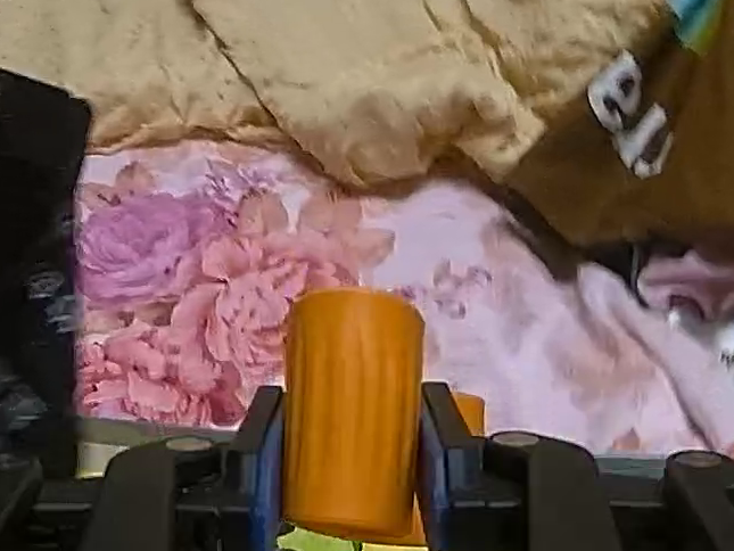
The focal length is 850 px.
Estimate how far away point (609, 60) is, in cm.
68.5
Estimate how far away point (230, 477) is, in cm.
9.9
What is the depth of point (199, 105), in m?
0.760
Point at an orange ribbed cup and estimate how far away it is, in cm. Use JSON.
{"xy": [354, 344], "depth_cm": 12.8}
